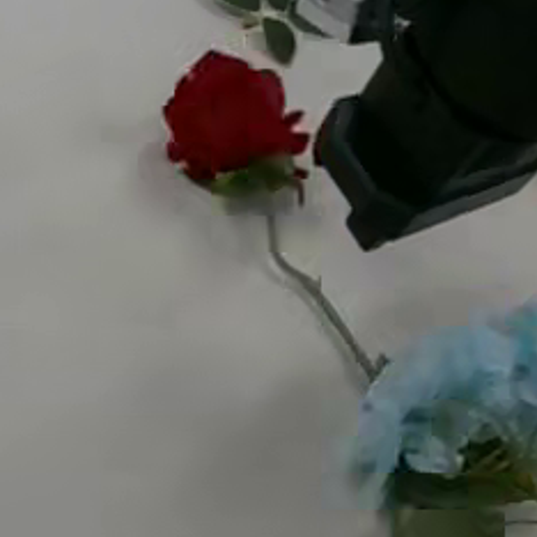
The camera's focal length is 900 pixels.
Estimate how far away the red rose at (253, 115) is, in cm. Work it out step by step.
Physical size ≈ 8.0 cm
Endpoints: (166, 118), (301, 114)
Size in pixels = √((301 − 166)² + (118 − 114)²) = 135 px
Depth = focal length × physical size ÷ size in pixels = 900 × 8.0 ÷ 135 = 53.3 cm
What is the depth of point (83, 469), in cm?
40.2
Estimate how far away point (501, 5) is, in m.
0.313
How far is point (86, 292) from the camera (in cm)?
46.2
